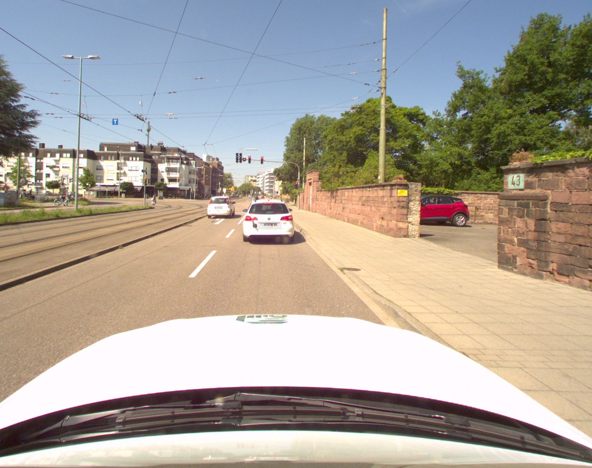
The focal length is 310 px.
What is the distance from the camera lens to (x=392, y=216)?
39.2 ft

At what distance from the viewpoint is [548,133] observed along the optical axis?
2584cm

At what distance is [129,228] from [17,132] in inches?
1491

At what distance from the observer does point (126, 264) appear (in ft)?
22.9

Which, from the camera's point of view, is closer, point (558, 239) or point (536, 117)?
point (558, 239)

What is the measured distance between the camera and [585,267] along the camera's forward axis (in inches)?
219

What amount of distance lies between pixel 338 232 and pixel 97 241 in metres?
8.86

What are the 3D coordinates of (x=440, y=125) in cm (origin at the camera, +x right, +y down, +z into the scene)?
(1534, -1170, 3492)

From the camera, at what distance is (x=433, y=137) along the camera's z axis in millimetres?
34845

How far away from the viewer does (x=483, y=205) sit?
7449 mm

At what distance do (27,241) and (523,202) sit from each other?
13.1 metres

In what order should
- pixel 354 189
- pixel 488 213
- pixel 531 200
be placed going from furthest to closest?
pixel 354 189, pixel 488 213, pixel 531 200

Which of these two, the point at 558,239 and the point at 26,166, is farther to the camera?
the point at 26,166

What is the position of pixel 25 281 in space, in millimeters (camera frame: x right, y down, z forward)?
(-5005, 876, 5342)

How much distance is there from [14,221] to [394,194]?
16358 millimetres

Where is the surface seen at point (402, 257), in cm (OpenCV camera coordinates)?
(253, 52, 819)

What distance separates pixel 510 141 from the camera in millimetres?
26255

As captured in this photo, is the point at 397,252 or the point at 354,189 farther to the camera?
the point at 354,189

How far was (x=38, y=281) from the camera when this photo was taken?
547 centimetres

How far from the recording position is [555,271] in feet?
19.9

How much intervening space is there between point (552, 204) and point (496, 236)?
1309 millimetres

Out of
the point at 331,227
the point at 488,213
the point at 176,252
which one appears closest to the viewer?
the point at 488,213

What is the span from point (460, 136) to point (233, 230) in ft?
86.0
